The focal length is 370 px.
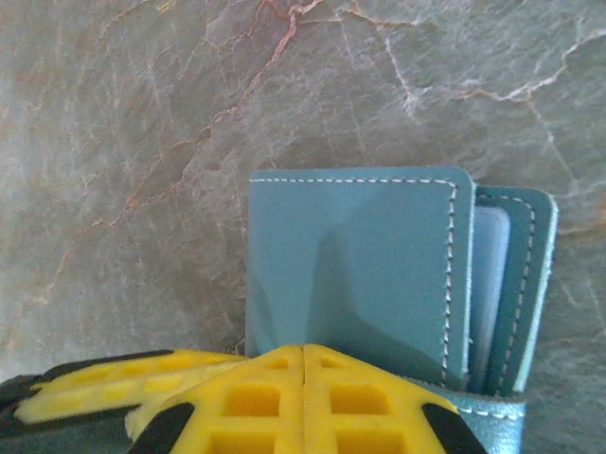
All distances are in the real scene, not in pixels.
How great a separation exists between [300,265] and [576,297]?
0.062m

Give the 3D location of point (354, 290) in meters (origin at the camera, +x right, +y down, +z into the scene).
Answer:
(0.011, 0.016, 0.087)

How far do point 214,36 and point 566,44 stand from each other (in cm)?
12.0

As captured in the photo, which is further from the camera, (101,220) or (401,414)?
(101,220)

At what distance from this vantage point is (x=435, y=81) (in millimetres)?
93

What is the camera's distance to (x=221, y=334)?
0.485ft

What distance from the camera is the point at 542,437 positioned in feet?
0.265

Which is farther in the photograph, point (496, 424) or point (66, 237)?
point (66, 237)

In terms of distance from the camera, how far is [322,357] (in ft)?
0.272

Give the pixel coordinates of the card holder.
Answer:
(350, 254)

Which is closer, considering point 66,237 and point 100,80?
point 100,80

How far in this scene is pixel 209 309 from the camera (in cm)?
15.2

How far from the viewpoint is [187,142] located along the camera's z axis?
15.9 cm

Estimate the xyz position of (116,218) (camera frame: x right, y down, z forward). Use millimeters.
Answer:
(-103, -3, 200)

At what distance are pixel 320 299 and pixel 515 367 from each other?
45 millimetres

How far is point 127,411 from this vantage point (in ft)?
0.278

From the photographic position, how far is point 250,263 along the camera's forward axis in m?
0.113

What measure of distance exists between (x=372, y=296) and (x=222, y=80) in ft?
0.346
